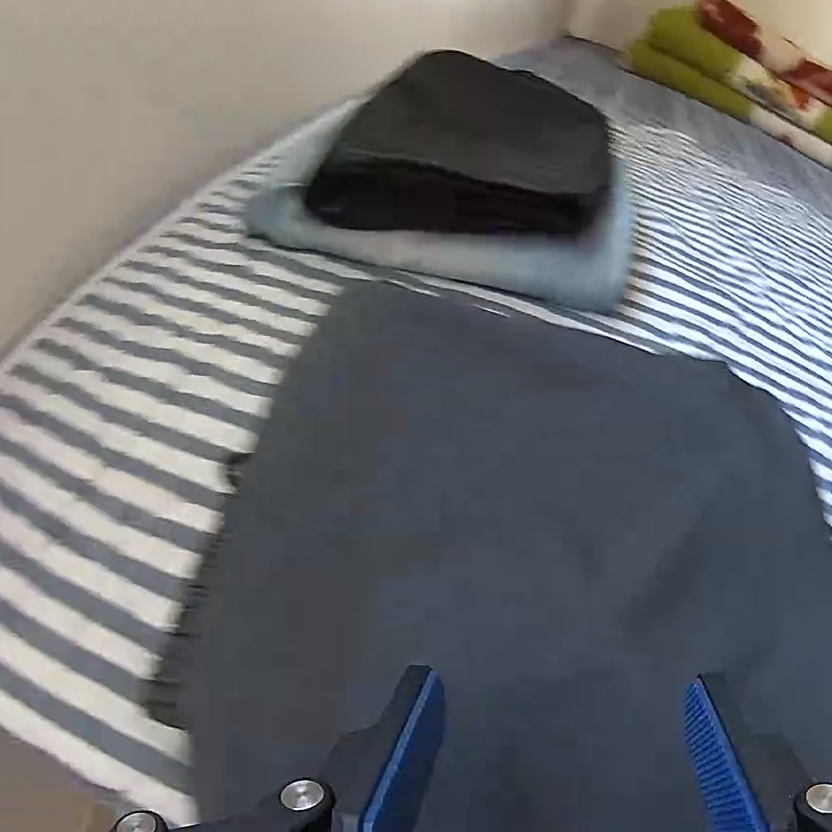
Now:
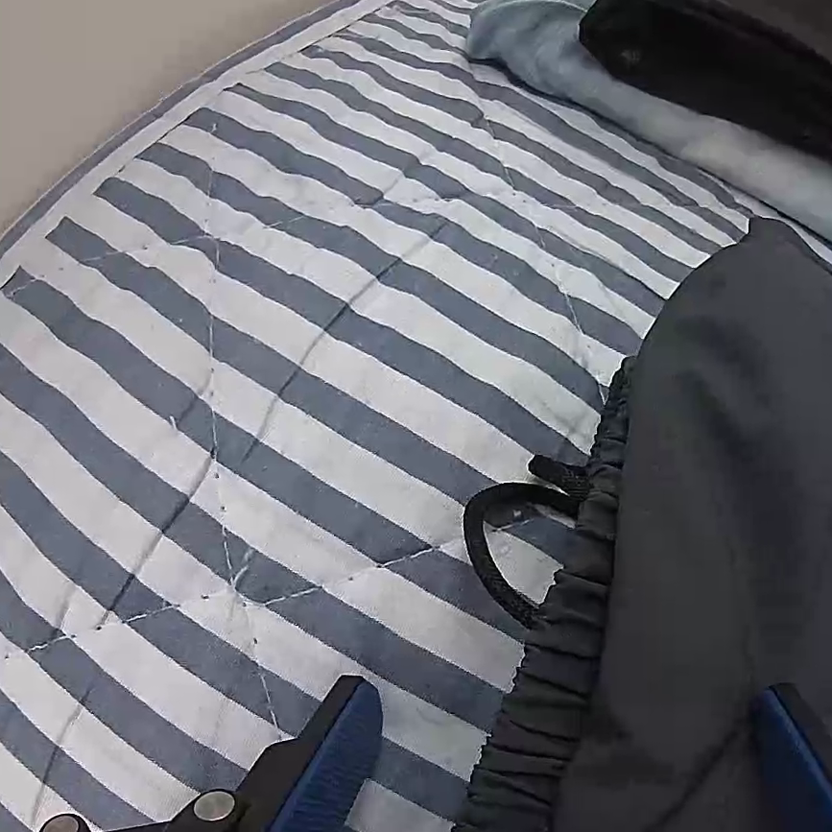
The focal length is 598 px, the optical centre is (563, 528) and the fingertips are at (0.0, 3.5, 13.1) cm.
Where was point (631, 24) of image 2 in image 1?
[330, 188]
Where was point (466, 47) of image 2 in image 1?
[244, 227]
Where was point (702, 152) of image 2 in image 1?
[394, 256]
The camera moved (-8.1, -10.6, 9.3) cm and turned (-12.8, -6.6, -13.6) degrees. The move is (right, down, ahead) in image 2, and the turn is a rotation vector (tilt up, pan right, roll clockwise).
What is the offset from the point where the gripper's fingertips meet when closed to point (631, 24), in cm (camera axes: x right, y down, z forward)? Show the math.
In image 1: (330, 188)
Lens distortion: too large to triangulate
Depth ≈ 17.1 cm
Right of the camera ≈ 2.7 cm
Down from the camera ≈ -19.8 cm
From the fingertips = (right, down, depth) - fingertips = (2.7, -19.8, 17.1) - (0.0, 3.5, 13.1) = (2.7, -23.3, 4.0) cm
Between the fingers? no
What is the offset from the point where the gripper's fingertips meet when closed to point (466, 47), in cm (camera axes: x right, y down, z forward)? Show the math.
In image 1: (244, 227)
Lens distortion: too large to triangulate
Depth ≈ 20.1 cm
Right of the camera ≈ -4.4 cm
Down from the camera ≈ -21.6 cm
From the fingertips = (right, down, depth) - fingertips = (-4.4, -21.6, 20.1) - (0.0, 3.5, 13.1) = (-4.4, -25.1, 7.0) cm
Between the fingers? no
